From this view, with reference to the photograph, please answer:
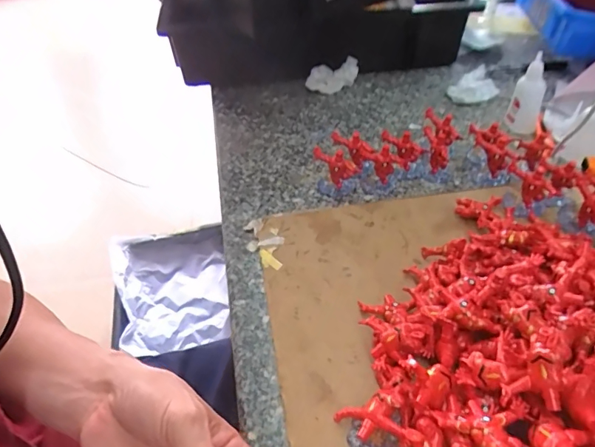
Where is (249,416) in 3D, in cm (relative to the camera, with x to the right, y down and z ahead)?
(-3.2, 12.9, 30.0)

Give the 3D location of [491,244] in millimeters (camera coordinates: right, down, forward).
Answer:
(156, 17, 362)

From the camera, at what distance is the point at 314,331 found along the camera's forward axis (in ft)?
1.112

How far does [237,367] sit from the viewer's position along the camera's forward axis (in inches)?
12.88

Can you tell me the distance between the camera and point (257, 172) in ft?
1.639

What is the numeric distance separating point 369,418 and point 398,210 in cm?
21.2

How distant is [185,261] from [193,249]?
0.038m

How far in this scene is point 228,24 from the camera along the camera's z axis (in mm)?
629

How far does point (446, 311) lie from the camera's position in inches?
11.95

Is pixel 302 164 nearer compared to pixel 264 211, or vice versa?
pixel 264 211

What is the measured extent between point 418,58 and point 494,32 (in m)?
0.247

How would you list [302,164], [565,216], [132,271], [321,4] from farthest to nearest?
[132,271] > [321,4] > [302,164] > [565,216]

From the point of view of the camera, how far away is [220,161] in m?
0.521

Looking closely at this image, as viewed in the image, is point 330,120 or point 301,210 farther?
point 330,120

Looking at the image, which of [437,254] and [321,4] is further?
[321,4]

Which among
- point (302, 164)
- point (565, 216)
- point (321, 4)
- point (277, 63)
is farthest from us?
point (277, 63)

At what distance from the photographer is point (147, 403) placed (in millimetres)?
238

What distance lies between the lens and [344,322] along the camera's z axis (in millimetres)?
343

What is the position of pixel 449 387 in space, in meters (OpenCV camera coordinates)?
(0.092, 0.099, 0.270)

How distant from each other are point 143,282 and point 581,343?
40.59 inches

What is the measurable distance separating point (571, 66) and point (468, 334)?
52.5cm

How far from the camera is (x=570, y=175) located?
40.5 cm

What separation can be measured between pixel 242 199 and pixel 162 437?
274 mm
